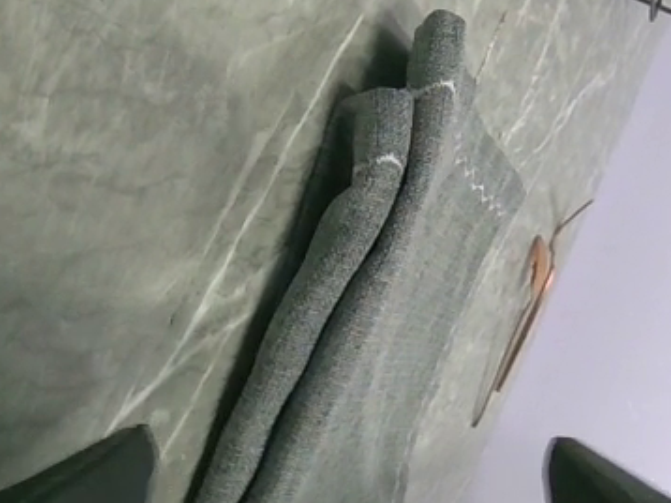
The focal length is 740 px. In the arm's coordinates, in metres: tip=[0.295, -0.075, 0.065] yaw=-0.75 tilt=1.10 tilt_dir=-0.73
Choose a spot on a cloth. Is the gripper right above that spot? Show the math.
Cloth: pixel (328, 393)
Spot straight below the gripper: (124, 347)
Error right in the image: about 0.043 m
Error up in the image: about -0.049 m
Image right, in the arm's axes = (cos(yaw), sin(yaw)) = (cos(-0.75), sin(-0.75)) = (0.732, -0.682)
Image up, in the arm's axes = (-sin(yaw), cos(yaw)) = (0.682, 0.732)
Move = error right * image right + error up * image up = 0.043 * (0.732, -0.682) + (-0.049) * (0.682, 0.732) = (-0.002, -0.065) m
Target = tip + move = (0.295, -0.075) + (-0.002, -0.065) = (0.293, -0.140) m
Length of the move = sqrt((-0.002)^2 + (-0.065)^2) = 0.065 m
Lined up (within 0.02 m)? 0.065 >= 0.02, so no
